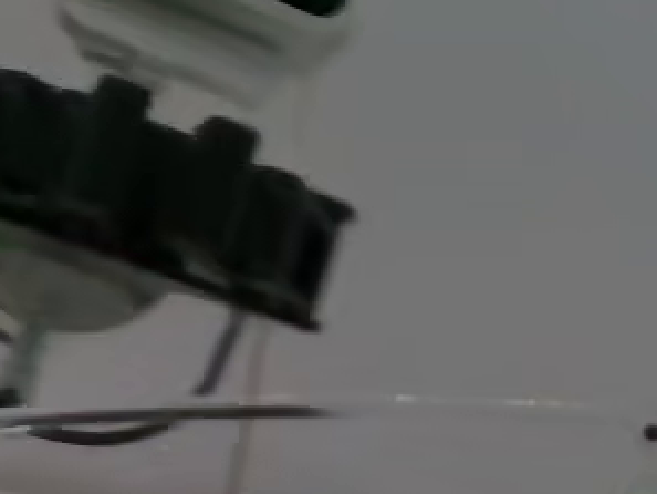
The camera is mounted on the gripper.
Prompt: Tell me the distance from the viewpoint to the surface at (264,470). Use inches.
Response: 31.9 in, roughly.

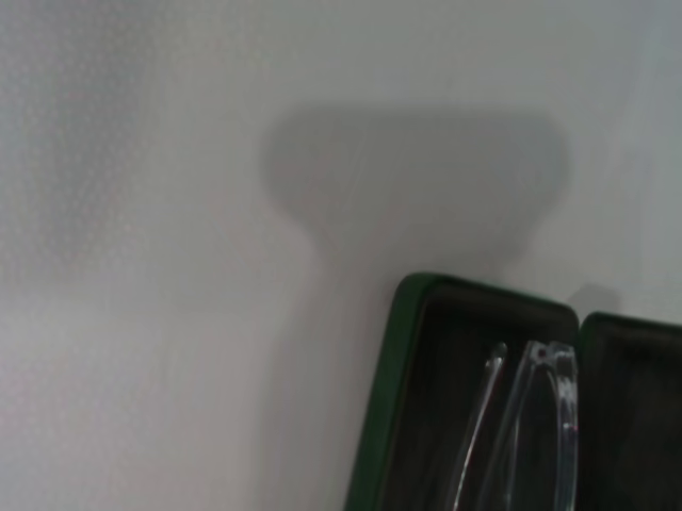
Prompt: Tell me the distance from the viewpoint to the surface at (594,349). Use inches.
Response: 7.9 in, roughly.

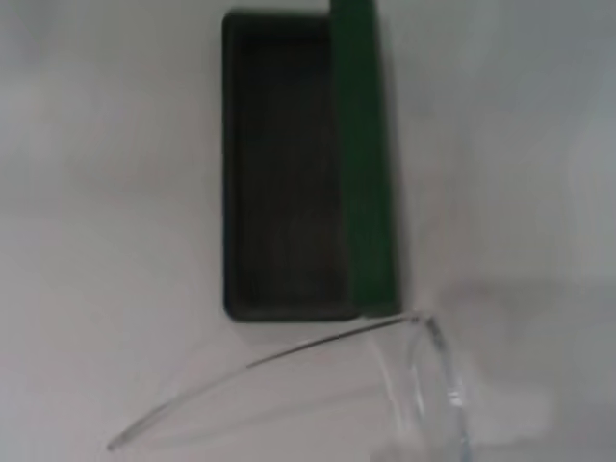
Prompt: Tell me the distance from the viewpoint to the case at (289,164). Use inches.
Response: 11.5 in, roughly.

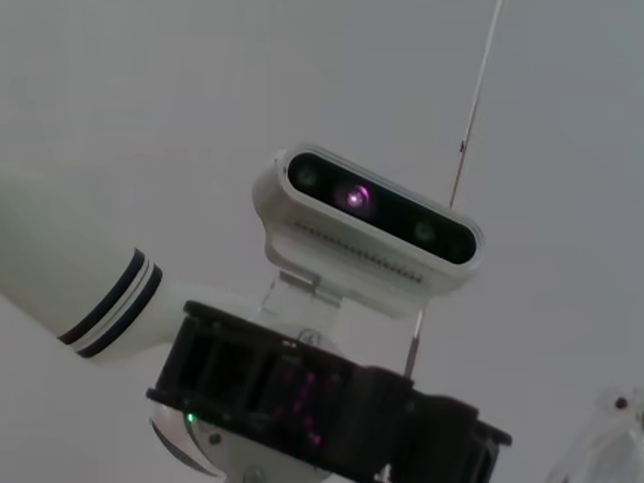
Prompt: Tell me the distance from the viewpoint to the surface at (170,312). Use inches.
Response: 17.6 in, roughly.

